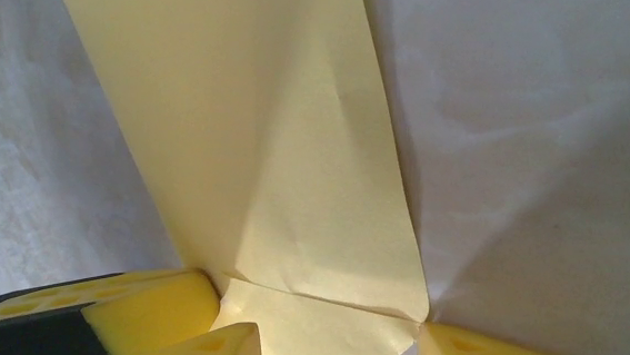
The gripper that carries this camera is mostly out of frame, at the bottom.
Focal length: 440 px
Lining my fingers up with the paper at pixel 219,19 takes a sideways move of 0.03 m to the left.
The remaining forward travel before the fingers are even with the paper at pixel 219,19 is 0.04 m.
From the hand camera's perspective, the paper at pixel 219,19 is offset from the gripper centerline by 0.06 m up.
